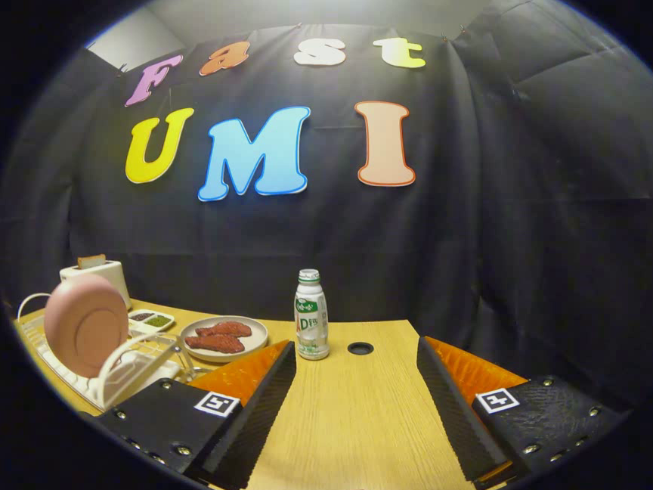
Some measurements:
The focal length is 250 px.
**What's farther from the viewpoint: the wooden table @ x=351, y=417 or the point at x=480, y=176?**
The farther one is the point at x=480, y=176.

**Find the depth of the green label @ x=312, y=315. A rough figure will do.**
The green label @ x=312, y=315 sits about 0.40 m away.

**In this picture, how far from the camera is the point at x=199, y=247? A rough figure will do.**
Roughly 0.65 m.

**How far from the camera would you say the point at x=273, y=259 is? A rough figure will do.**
Its depth is about 0.63 m.

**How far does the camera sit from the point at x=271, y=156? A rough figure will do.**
0.61 m, roughly.

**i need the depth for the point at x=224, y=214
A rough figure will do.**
It's roughly 0.64 m from the lens.

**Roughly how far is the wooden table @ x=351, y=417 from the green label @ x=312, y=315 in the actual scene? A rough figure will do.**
Somewhere around 0.20 m.

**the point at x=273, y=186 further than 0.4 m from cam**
yes

